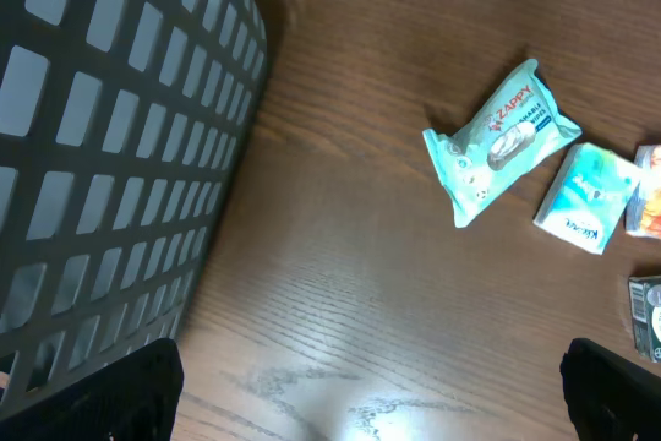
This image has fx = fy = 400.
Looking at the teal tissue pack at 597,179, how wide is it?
55 mm.
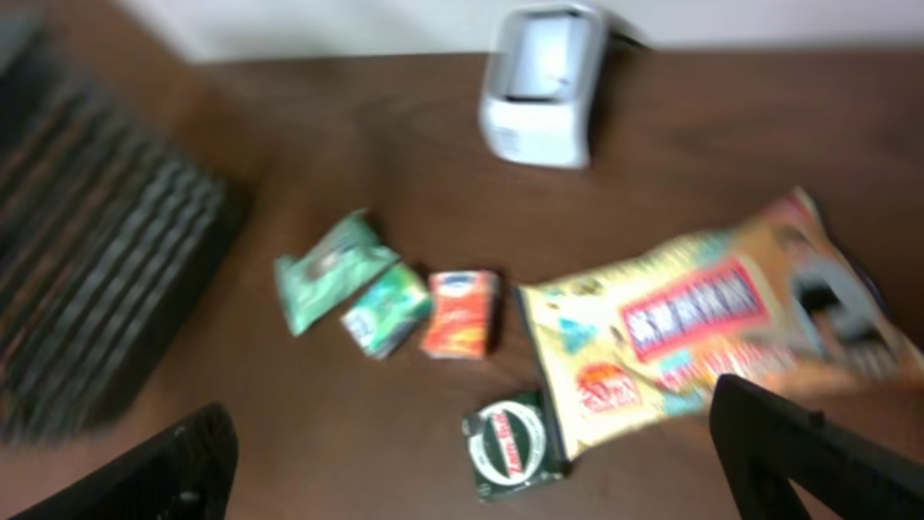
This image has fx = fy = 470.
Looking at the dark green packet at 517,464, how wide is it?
59 mm.
